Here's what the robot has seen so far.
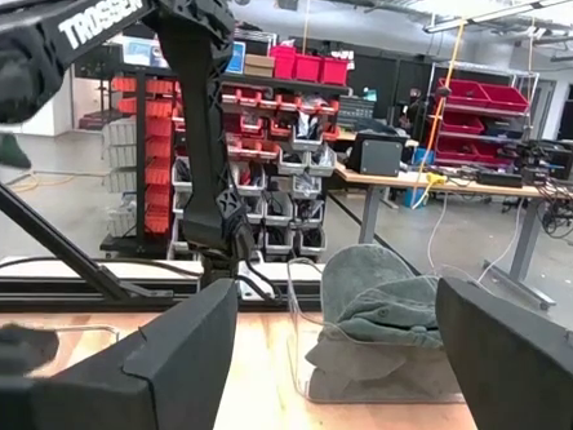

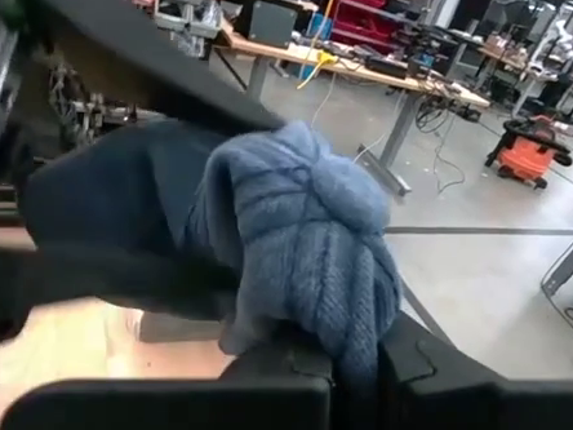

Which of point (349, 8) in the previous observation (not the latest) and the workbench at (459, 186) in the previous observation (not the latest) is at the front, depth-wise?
the workbench at (459, 186) in the previous observation (not the latest)
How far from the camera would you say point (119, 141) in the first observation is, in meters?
2.57 m
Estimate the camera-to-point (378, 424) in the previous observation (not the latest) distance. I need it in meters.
0.43 m
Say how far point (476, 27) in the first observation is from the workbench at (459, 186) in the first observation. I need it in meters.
3.78 m
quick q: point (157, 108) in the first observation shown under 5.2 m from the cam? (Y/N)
Y
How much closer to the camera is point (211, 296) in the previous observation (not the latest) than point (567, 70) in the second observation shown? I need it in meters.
5.16 m
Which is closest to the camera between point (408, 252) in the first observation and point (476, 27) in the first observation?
point (408, 252) in the first observation
